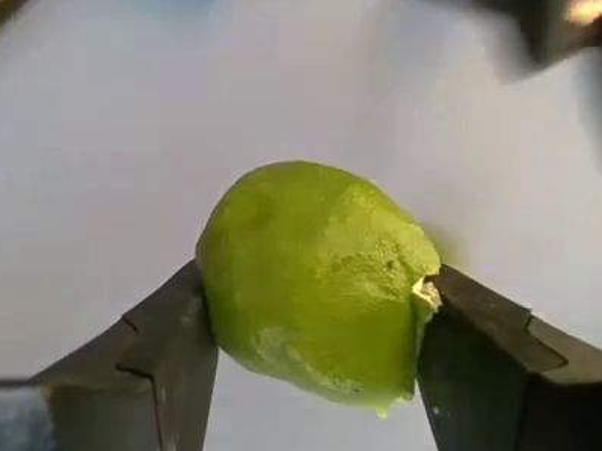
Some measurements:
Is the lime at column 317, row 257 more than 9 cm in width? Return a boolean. false
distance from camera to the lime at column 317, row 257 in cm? The depth is 8 cm.
